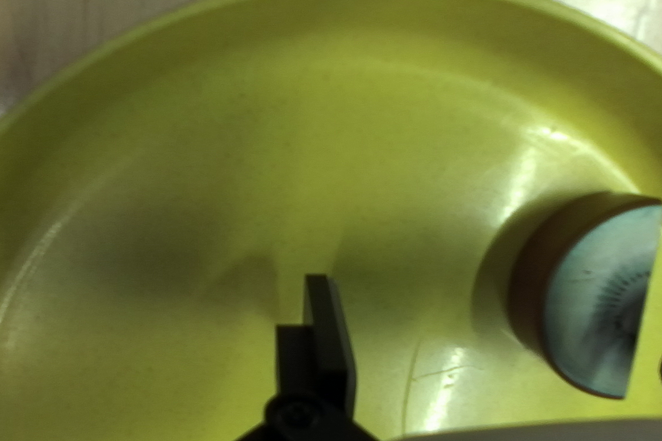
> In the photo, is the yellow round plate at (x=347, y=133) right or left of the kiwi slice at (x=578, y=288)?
left
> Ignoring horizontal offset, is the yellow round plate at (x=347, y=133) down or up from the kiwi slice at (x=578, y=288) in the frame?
up
